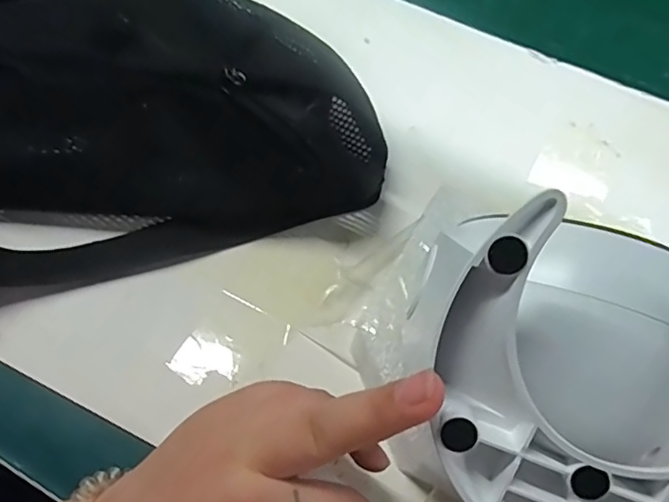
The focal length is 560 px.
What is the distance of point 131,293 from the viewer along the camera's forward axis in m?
0.288

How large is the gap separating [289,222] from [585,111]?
0.216 metres

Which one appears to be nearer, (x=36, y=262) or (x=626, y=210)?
(x=36, y=262)

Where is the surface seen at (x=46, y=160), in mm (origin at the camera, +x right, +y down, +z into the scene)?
(-157, -49, 297)

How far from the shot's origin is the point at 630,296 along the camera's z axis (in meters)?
0.211

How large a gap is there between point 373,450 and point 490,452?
6.0cm

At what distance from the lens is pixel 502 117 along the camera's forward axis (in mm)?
380

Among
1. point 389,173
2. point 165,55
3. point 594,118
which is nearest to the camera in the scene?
point 165,55

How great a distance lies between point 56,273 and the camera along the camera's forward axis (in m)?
0.290

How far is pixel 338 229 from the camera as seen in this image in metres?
0.321

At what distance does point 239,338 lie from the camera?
285 mm

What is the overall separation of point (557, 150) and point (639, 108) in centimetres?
7.0

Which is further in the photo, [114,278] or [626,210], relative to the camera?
[626,210]

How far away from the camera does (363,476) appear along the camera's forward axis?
10.17 inches

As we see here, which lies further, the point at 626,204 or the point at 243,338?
the point at 626,204

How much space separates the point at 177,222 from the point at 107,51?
0.094m

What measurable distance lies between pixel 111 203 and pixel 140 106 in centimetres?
5.5

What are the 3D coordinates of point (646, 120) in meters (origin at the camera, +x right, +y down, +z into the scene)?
(0.201, -0.084, 0.385)

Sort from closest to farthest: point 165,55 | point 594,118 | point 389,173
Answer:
point 165,55 < point 389,173 < point 594,118

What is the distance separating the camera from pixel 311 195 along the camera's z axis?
0.309 meters

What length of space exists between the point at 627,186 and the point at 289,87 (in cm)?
21.7

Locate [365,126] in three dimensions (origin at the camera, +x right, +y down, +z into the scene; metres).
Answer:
(0.017, -0.072, 0.331)

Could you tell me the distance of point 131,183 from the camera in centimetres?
30.6
